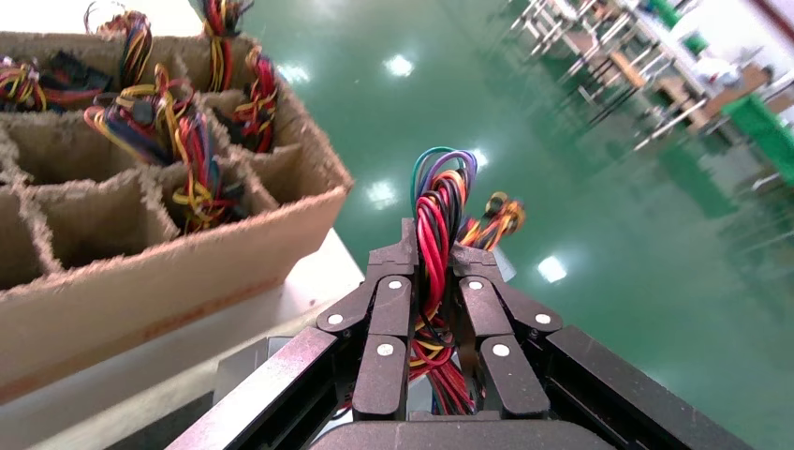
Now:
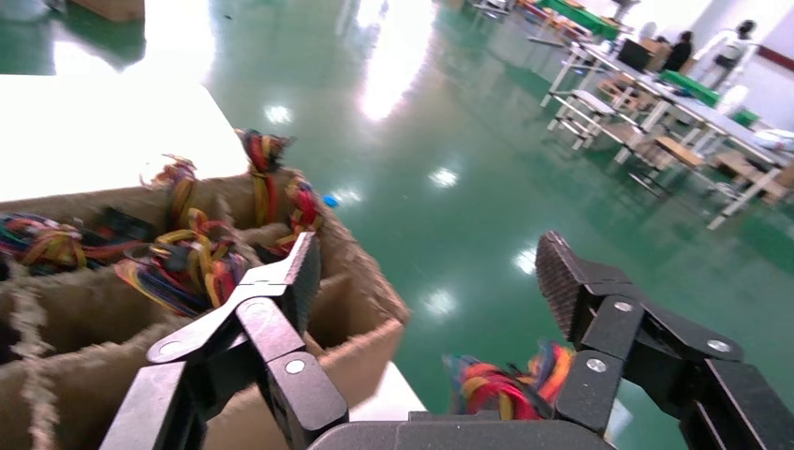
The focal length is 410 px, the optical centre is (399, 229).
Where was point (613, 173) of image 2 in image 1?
[563, 84]
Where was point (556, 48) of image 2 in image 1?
out of view
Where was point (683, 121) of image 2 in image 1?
[640, 39]
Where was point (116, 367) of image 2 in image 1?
[91, 201]
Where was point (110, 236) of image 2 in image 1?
[68, 82]
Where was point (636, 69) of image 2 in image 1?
out of view
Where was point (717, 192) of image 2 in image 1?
[652, 115]
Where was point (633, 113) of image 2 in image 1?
[596, 23]
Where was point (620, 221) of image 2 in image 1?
[560, 132]
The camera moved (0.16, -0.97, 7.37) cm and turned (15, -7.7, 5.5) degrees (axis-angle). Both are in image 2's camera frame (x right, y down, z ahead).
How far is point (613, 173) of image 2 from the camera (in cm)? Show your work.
Match in image 1: (563, 84)
Lens distortion: small
With the camera's turn undone = (563, 84) rotated by (-15, 7.7, -5.5) degrees = (608, 174)
Parallax in x = 608 - 613 = -5 px, too small to triangulate
Depth by eye: about 370.8 cm
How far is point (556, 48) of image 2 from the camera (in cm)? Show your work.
Match in image 1: out of view, so can't triangulate
Depth by eye: about 660.1 cm
